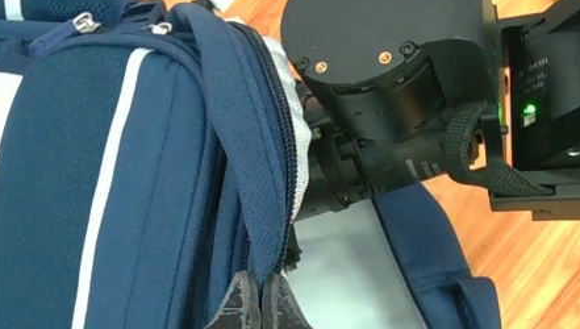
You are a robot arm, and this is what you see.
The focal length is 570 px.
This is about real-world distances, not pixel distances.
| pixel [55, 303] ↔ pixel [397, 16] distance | 145 mm |
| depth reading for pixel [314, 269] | 339 mm |
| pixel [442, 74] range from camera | 191 mm |
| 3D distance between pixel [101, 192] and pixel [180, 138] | 33 mm |
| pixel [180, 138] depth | 189 mm |
